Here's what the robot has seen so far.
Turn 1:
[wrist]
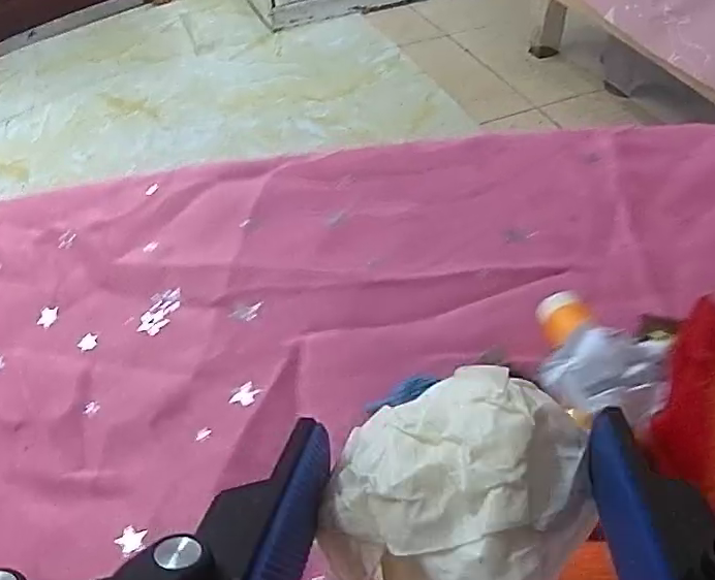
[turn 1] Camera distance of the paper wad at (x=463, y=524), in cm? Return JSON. {"result_cm": 9.7}
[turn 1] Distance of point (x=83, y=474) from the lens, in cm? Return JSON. {"result_cm": 20.7}
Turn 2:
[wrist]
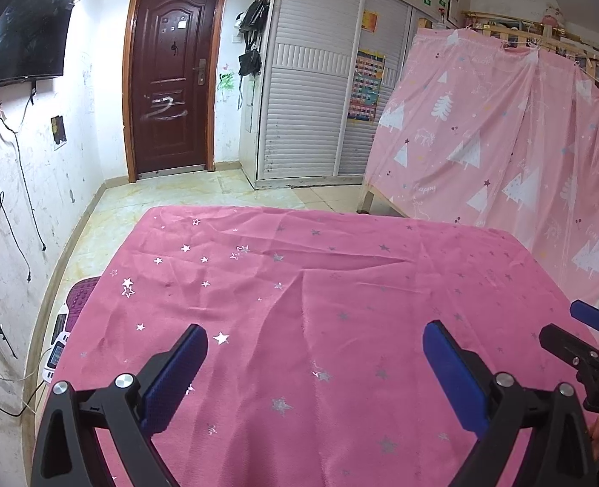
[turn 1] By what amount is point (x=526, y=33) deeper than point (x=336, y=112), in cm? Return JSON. {"result_cm": 25.4}
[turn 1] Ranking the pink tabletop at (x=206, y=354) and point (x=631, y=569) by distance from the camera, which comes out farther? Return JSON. {"result": "pink tabletop at (x=206, y=354)"}
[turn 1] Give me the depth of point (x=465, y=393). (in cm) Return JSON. {"result_cm": 11.1}
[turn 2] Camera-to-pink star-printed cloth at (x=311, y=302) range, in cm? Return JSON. {"result_cm": 20.2}
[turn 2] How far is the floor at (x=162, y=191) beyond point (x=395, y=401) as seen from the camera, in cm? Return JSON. {"result_cm": 190.0}
